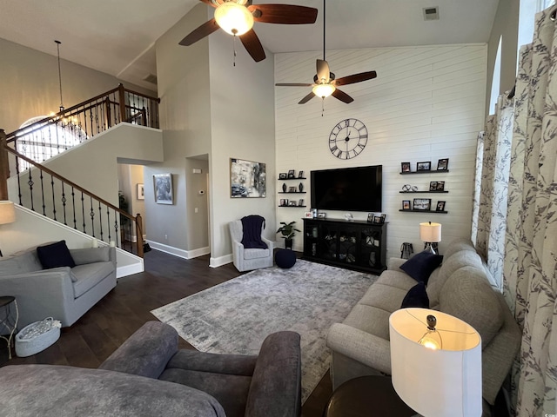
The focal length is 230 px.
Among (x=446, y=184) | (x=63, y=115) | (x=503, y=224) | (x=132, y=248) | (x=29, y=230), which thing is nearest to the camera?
(x=503, y=224)

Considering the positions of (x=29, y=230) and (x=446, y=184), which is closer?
(x=29, y=230)

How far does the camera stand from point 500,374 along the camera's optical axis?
1222mm

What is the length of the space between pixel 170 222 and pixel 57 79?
513 centimetres

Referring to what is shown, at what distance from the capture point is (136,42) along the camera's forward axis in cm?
573

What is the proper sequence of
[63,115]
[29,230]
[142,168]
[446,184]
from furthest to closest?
[142,168]
[63,115]
[446,184]
[29,230]

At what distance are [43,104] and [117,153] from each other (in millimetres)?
3324

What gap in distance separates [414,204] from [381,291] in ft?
8.39

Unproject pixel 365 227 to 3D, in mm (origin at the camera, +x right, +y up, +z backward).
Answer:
(1699, -363, -4523)

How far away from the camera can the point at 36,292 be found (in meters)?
2.48

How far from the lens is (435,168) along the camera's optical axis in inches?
165

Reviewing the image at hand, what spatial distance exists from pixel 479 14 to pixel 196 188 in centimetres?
567

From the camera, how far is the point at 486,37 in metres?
3.61

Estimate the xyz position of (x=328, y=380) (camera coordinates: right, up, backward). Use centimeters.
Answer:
(41, -140, -189)

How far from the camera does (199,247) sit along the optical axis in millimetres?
5613

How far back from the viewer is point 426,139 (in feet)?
13.9

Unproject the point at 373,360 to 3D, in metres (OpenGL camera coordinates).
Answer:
(0.58, -0.92, -1.41)

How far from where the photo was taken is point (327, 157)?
17.5 ft

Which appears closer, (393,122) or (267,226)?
(393,122)

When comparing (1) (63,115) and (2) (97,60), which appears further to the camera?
(2) (97,60)

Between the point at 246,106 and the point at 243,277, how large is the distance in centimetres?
375

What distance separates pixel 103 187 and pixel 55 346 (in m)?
3.44

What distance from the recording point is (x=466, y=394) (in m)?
0.71
